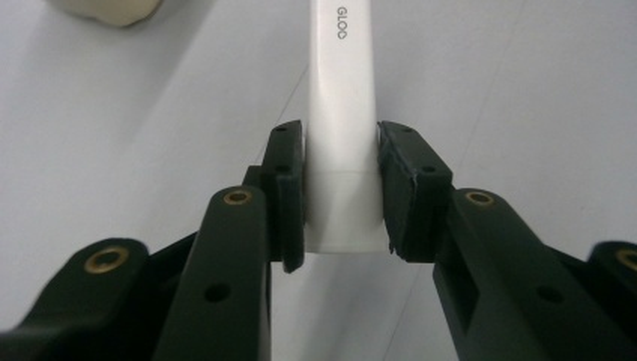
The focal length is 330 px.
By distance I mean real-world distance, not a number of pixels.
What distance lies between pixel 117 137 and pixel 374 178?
0.151m

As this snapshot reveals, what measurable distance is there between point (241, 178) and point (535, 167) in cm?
14.2

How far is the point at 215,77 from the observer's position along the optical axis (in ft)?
0.584

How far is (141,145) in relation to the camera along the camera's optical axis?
172 mm

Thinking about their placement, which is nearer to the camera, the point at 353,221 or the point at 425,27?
the point at 353,221

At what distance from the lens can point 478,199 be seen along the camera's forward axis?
78mm

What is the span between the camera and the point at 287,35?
7.14 inches

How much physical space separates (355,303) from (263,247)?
9.7cm

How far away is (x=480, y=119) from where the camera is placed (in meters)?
0.162

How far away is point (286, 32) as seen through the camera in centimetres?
18.2

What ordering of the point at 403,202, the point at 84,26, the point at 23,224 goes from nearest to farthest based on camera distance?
1. the point at 403,202
2. the point at 23,224
3. the point at 84,26

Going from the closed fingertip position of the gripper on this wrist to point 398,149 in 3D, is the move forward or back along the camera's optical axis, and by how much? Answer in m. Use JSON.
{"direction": "back", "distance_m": 0.023}

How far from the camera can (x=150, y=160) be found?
0.170m

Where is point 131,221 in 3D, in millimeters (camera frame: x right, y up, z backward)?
(-94, -21, -163)

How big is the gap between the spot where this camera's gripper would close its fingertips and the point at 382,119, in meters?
0.069

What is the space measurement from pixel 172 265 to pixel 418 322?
0.112 metres

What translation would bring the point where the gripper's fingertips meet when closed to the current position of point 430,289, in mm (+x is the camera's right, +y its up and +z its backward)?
(45, -53, -36)

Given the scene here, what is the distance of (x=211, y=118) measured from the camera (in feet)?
0.565

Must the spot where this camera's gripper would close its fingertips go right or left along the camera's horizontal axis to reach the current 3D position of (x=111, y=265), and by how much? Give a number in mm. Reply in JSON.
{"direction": "left", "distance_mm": 43}

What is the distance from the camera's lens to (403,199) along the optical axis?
79mm

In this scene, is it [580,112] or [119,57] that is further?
[119,57]

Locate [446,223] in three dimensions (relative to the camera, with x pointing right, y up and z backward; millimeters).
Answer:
(30, -10, -76)

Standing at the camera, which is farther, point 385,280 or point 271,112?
point 271,112

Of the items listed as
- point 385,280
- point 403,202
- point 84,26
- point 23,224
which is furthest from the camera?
point 84,26

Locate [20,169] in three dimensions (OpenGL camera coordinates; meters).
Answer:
(-0.161, 0.006, -0.174)

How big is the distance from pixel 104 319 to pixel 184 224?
0.380 feet

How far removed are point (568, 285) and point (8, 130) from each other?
253 mm
